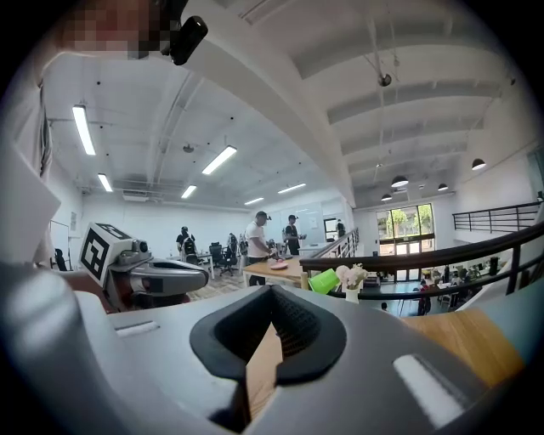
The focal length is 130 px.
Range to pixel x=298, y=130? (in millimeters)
Approx. 1082 millimeters.
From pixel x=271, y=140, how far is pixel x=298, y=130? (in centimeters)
Approx. 253.1 centimeters.
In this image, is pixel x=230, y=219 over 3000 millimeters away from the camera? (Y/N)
Y.
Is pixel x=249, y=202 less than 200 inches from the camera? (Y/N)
N.
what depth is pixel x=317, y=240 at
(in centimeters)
Approx. 525.7 centimeters.
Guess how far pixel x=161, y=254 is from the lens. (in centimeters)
Approx. 409.5 centimeters.
